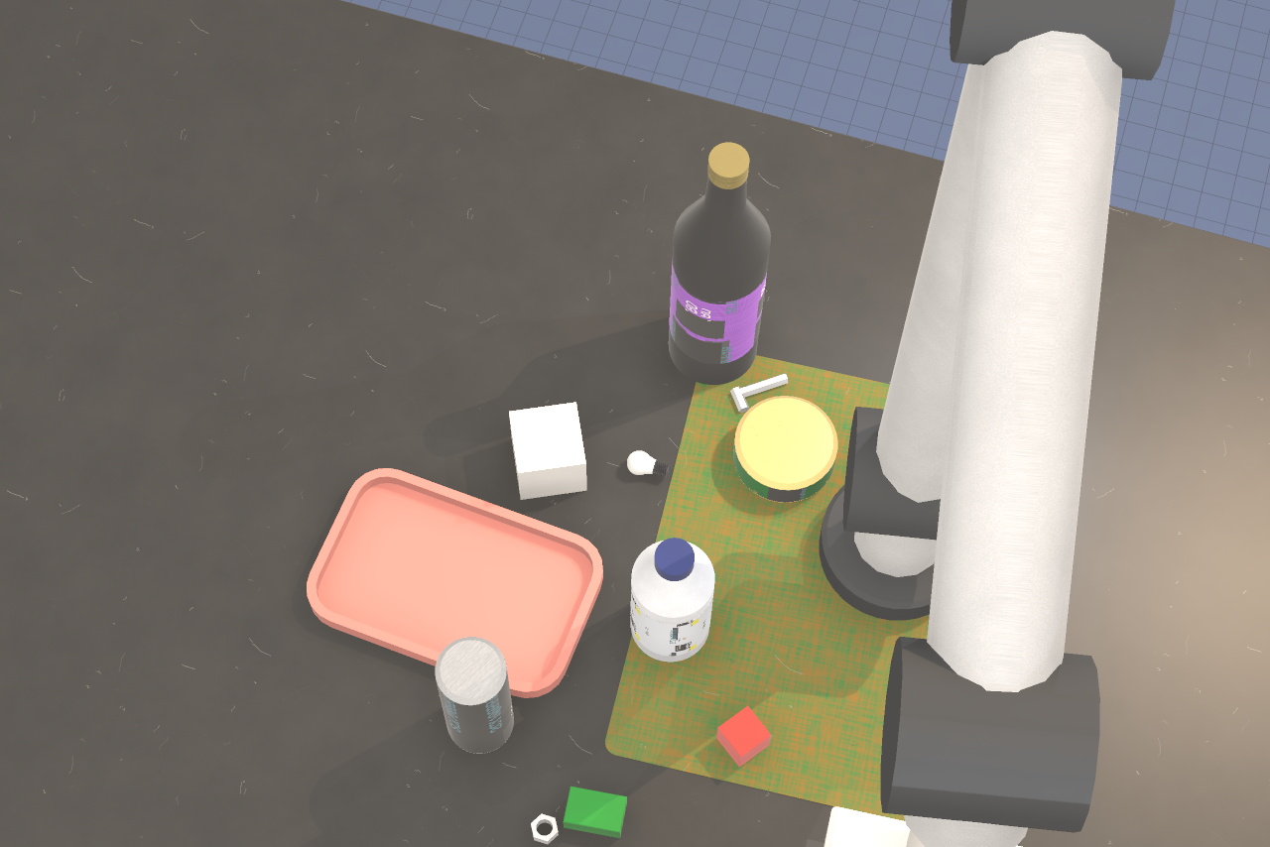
Question: What distance is the cube at <548, 450> from the camera at (m)?
Answer: about 1.79 m

Question: Please report the distance between the lens and the hex key at <755, 389>. (in m)
Answer: about 1.87 m

Question: What's the depth of the tray at <454, 577> in this frame (m)?
Answer: about 1.80 m

Question: Depth reading at the bulb at <646, 464> (m)?
Answer: about 1.83 m

Question: Give the depth of the spot at <1245, 456> relative to the camera. (in m)
Answer: about 1.85 m

Question: How far is the spot at <419, 610> from me, looking through this camera (m)?
Answer: about 1.79 m

Question: What's the length of the vector from the bulb at <646, 464> to the cube at <548, 450> (m)?
Answer: about 0.09 m

Question: Can you tell me whether the spot at <601, 17> or the spot at <204, 739> is closer to the camera?
Answer: the spot at <204, 739>

